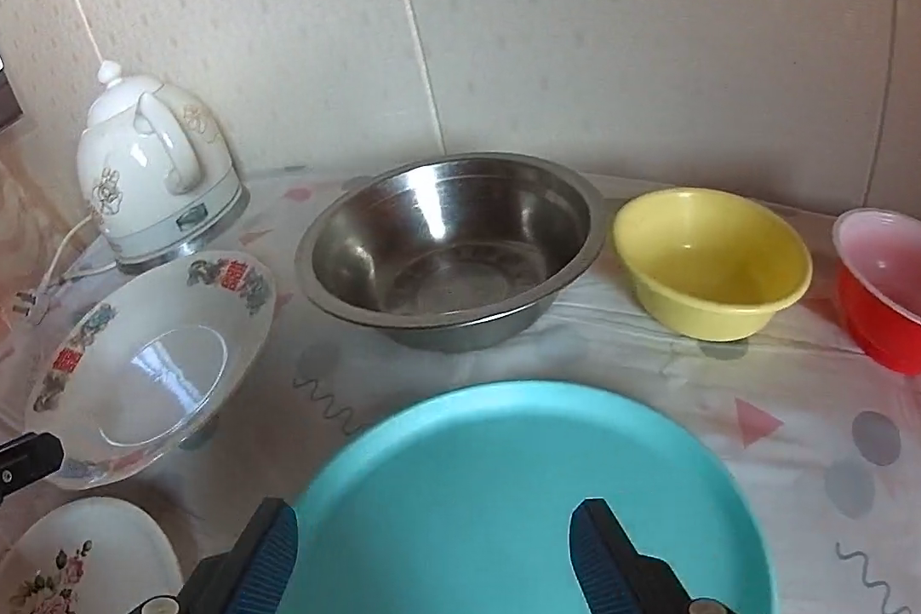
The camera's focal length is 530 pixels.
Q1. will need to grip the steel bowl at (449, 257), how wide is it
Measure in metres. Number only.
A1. 0.166

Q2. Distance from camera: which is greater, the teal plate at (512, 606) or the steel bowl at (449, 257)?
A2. steel bowl

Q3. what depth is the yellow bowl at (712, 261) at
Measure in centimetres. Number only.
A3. 28.8

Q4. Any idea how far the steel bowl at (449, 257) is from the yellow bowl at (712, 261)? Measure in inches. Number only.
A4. 6.9

